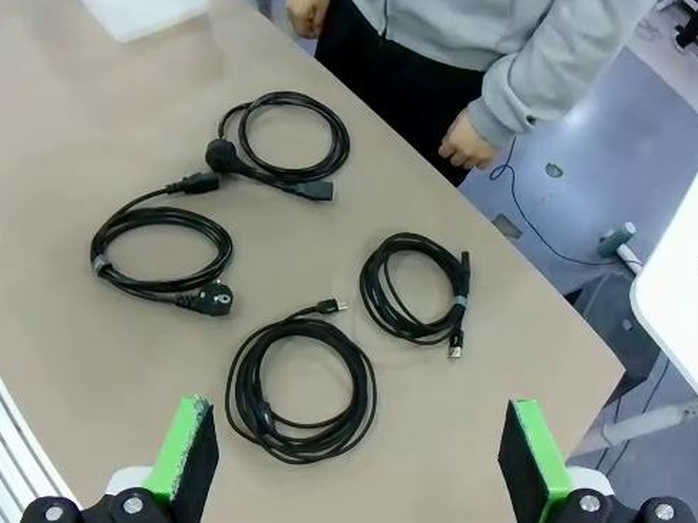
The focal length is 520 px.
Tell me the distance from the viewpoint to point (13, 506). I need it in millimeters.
Approximately 509 millimeters.
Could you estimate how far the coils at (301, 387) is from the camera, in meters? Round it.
That's 0.53 meters.
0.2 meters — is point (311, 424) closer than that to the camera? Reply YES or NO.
NO
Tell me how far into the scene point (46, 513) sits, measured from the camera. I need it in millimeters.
Roughly 82 millimeters from the viewpoint.
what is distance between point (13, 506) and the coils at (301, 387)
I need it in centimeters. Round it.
Close to 42 centimeters.
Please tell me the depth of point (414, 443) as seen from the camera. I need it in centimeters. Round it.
Roughly 53 centimeters.
